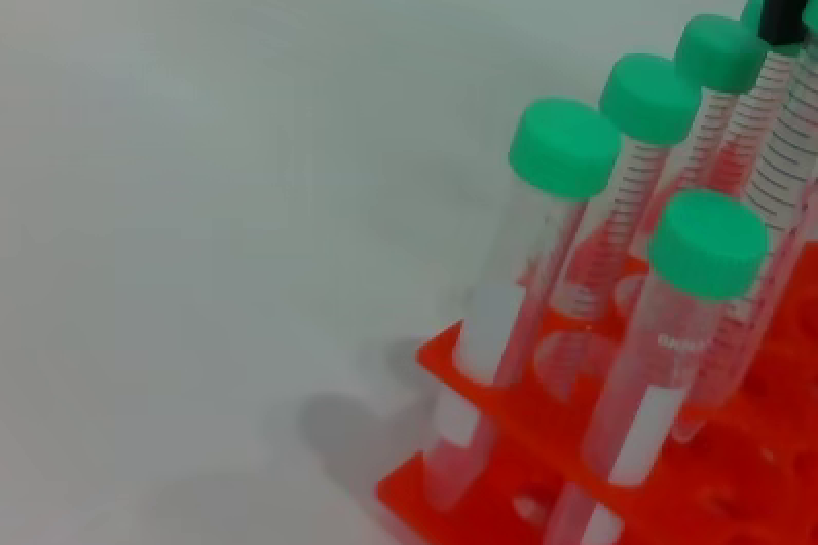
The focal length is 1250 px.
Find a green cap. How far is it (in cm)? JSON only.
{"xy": [708, 245], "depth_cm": 22.0}
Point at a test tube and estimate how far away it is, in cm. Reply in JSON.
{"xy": [566, 144], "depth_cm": 23.2}
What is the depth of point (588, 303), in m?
0.294
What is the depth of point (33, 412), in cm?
29.3
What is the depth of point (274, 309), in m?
0.342
